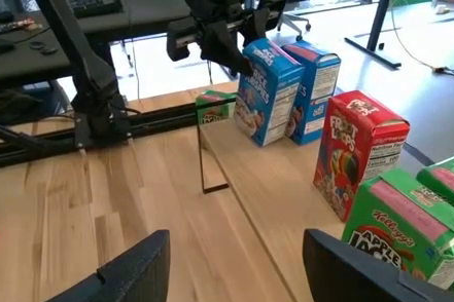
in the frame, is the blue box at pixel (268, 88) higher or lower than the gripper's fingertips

Higher.

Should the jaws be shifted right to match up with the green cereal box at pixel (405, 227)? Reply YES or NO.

YES.

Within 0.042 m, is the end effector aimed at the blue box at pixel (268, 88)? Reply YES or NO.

NO.

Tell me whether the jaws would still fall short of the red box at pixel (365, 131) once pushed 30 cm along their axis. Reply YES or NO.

NO.

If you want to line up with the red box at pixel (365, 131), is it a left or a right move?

Right.

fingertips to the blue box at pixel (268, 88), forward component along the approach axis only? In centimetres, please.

32.7 cm.

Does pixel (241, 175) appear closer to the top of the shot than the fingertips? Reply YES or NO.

YES.

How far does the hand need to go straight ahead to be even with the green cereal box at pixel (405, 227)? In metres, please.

0.101 m.

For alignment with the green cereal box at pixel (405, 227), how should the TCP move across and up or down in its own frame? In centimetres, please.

Right 12.0 cm; down 4.8 cm.

